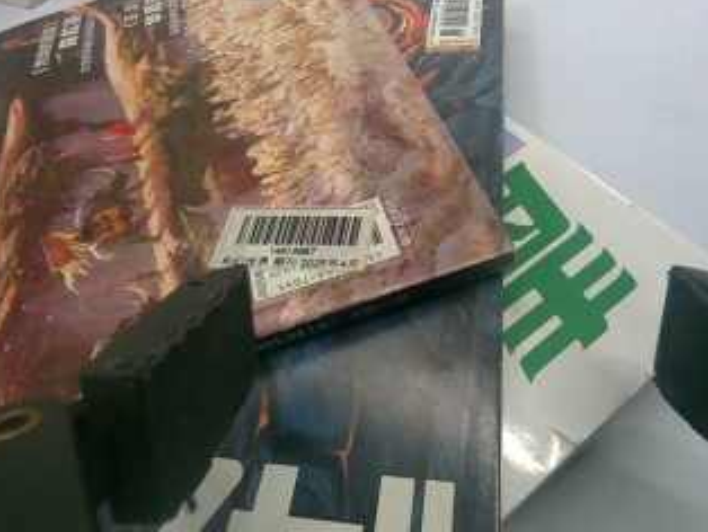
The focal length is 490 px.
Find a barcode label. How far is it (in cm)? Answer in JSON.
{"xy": [440, 41], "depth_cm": 17.7}
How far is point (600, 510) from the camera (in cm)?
11.1
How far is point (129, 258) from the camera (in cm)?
12.5
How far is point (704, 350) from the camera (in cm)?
7.8
